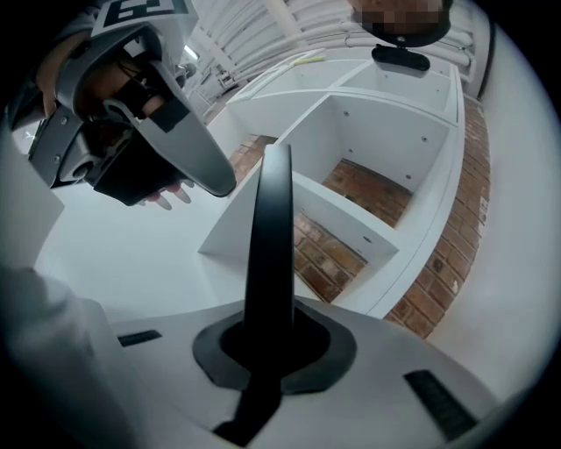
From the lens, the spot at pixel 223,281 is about 24.8 cm away.
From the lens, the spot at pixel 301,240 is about 48.1 cm away.
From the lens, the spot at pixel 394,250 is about 11.4 cm away.
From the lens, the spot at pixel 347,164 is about 47.5 cm away.
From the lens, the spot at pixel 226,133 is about 67.9 cm away.
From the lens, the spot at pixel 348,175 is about 46.2 cm away.
